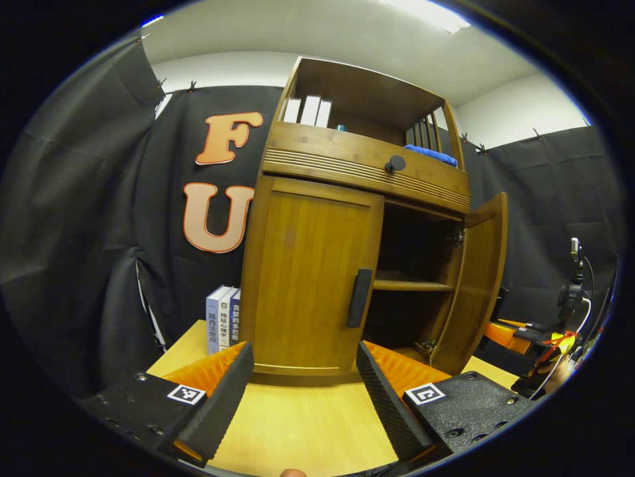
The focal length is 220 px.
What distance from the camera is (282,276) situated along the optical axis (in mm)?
409

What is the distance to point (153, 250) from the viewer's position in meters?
0.710

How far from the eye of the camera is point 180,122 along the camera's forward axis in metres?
0.710

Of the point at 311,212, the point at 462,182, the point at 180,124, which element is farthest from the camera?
the point at 180,124

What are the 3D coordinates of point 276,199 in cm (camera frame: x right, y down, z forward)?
(-7.9, -8.8, 40.3)

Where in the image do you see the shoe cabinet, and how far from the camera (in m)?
(315,264), 0.423 m

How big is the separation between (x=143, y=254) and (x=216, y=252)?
0.348 m

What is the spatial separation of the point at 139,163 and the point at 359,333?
42.20 inches

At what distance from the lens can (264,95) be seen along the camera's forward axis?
2.578 feet

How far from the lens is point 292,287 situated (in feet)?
1.358

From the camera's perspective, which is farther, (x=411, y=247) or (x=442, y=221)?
(x=411, y=247)

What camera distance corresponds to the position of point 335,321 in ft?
1.420

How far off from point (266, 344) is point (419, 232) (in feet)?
2.105

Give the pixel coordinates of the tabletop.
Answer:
(301,431)

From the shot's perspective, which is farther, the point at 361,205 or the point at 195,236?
the point at 195,236

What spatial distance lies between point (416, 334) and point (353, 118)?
40.74 inches

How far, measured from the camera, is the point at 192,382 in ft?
0.231

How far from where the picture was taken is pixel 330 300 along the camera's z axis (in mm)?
430

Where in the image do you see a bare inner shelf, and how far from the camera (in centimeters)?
(410,285), 48.5 centimeters

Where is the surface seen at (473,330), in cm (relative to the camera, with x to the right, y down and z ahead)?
(39.4, 25.5, 37.0)
